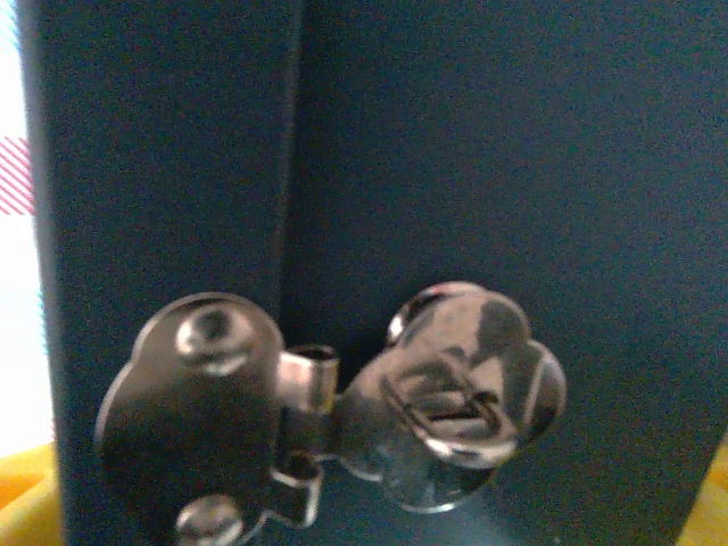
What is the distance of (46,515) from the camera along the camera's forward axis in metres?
0.06

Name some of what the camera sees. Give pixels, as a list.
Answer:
- small staple (441, 411)
- shiny latch (330, 410)

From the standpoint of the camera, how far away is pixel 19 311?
521mm

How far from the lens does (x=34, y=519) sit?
0.203 feet

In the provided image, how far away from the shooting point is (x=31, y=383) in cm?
53.5
